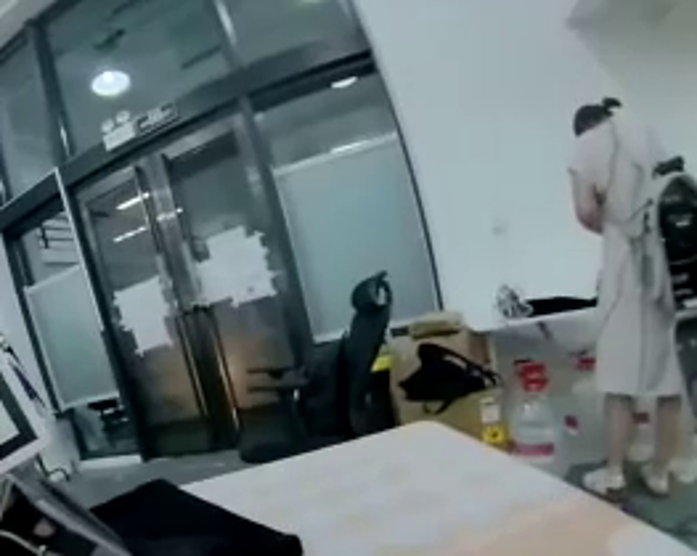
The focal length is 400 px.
the point at <62, 300> distance to camera: 305cm
the point at <398, 467>/the point at <226, 358> closer to camera: the point at <398, 467>
distance camera to the point at <329, 215>: 290cm
